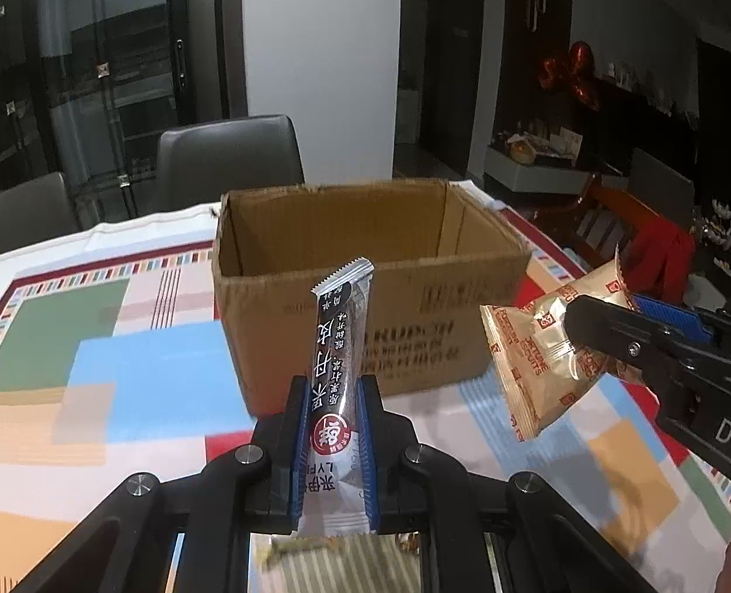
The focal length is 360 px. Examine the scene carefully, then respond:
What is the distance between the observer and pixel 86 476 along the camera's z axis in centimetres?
21.7

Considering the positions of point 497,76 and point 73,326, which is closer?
point 73,326

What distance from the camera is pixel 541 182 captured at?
7.161 feet

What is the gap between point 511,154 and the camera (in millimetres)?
2118

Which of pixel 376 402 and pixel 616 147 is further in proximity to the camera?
pixel 616 147

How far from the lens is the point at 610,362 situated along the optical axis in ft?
0.431

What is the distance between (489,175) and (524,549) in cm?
272.4

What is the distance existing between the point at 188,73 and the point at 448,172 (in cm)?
231.2

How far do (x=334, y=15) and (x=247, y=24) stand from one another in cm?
31.5

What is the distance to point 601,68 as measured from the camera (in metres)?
2.013

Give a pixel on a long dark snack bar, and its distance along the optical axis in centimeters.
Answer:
(337,342), 12.8 centimeters

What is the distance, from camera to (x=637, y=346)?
93mm

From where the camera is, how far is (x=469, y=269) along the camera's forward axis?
24.2cm

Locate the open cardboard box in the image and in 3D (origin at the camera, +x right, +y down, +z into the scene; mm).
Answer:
(366, 243), at (2, -56, 376)

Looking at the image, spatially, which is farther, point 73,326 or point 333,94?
point 333,94

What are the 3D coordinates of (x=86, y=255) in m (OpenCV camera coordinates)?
(-0.482, -0.073, 0.485)

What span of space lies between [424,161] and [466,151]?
0.489m

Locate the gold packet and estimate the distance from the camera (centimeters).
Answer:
[530,360], 15.6 centimeters

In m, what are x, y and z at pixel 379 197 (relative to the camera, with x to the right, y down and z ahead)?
(0.015, -0.099, 0.349)

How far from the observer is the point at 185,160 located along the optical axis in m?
0.782
